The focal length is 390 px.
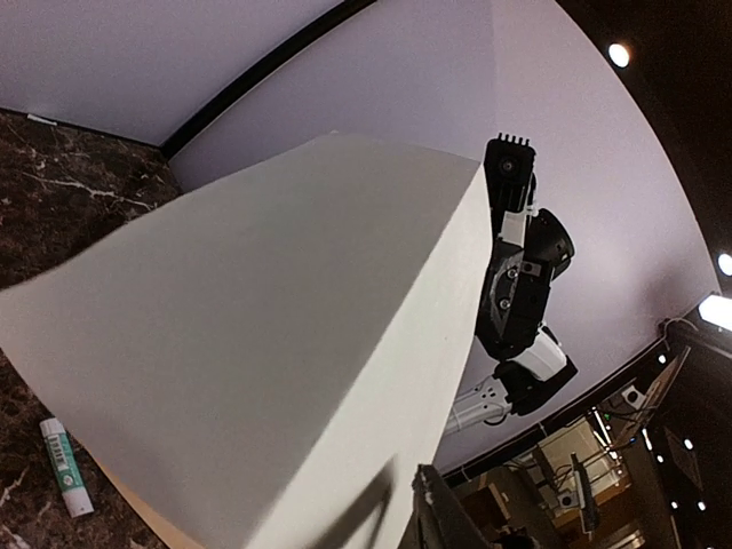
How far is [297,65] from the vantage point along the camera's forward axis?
2.585 feet

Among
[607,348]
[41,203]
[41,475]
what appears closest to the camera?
[41,475]

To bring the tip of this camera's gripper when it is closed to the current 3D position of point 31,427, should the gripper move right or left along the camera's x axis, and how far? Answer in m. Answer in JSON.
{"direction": "left", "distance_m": 0.294}

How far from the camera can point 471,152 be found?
743 mm

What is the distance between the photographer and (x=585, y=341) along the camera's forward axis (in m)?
0.736

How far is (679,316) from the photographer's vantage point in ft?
2.249

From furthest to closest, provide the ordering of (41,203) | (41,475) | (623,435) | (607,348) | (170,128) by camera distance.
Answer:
(170,128) → (607,348) → (623,435) → (41,203) → (41,475)

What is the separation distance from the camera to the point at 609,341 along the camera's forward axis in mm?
725

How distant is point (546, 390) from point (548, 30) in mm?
742

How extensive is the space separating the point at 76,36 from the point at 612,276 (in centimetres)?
106.0

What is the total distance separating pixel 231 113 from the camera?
82.7 centimetres

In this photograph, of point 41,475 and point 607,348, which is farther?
point 607,348

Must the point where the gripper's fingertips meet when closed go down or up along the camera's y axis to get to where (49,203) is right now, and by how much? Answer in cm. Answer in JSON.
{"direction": "up", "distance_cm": 15.1}

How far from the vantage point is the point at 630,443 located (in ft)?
1.794

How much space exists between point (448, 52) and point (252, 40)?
0.414 m

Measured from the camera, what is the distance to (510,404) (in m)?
0.560

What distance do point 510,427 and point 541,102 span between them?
701 millimetres

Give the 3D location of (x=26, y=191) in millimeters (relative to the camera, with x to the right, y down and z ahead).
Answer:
(-426, -109, 375)

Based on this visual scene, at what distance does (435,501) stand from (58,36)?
65.4 cm

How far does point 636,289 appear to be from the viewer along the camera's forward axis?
2.304ft

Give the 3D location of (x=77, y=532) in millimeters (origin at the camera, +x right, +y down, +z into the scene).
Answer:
(-240, 221, 227)

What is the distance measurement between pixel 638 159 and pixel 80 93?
1.090 metres

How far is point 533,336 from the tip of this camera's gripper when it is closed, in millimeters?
209

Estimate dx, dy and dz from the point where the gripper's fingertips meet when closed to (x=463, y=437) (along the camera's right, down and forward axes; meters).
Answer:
(0.236, 0.304, 0.707)

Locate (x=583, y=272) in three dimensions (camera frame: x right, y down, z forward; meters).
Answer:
(0.473, -0.007, 0.723)

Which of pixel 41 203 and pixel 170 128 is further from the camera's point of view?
pixel 170 128

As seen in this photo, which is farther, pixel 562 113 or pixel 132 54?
pixel 562 113
